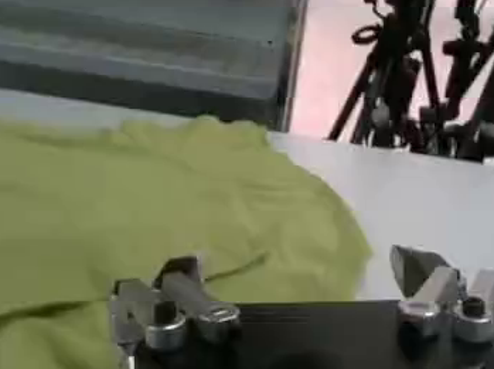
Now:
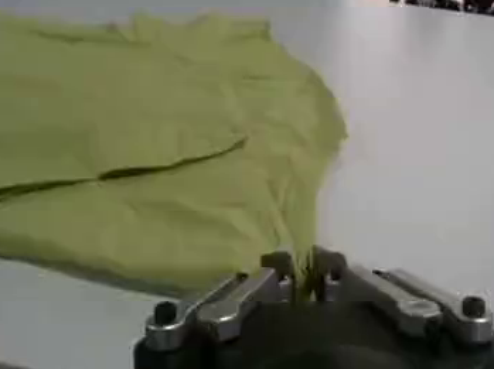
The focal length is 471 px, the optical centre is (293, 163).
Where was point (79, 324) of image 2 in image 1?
out of view
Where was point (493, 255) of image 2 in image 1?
out of view
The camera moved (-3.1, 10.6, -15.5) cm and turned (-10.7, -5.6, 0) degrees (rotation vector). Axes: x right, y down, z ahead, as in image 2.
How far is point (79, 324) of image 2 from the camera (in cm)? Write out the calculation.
Same point in image 1: out of view, so can't triangulate
Depth by eye ≈ 20.3 cm
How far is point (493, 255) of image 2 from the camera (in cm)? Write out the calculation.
Same point in image 1: out of view, so can't triangulate
Depth by eye ≈ 25.9 cm
